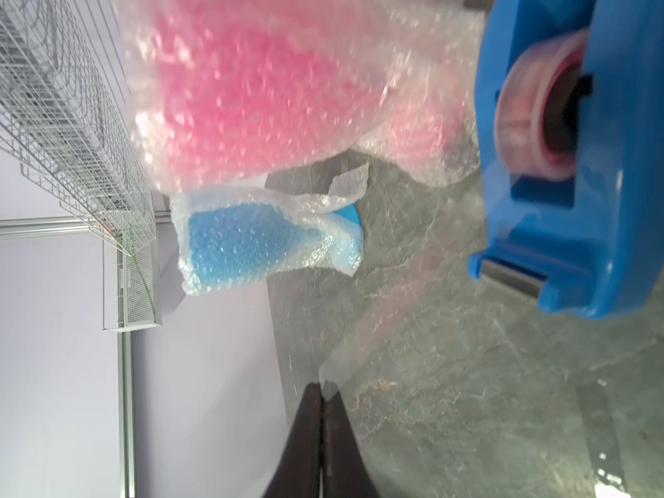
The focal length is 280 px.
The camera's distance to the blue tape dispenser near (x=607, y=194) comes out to 9.2cm.
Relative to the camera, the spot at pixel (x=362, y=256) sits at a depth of 30.2cm.
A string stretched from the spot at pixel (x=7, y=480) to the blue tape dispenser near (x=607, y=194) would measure 105.7cm.
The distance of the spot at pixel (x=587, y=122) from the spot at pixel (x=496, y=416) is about 16.1cm.
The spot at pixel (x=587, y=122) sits 8.8cm from the camera.
